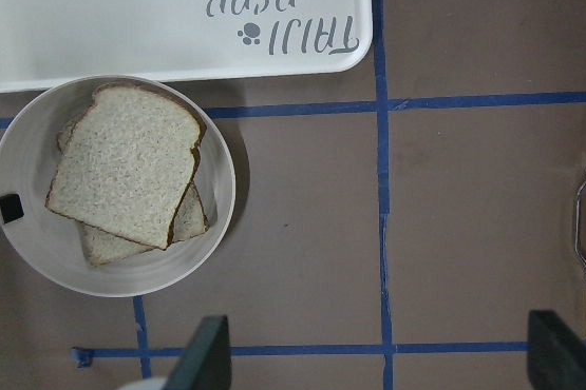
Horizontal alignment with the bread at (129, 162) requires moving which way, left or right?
Left
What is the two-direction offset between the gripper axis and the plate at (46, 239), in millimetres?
Left by 283 millimetres; down by 56 millimetres
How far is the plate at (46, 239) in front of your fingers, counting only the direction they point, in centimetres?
28.2 centimetres
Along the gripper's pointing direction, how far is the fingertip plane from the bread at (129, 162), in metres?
0.261 metres
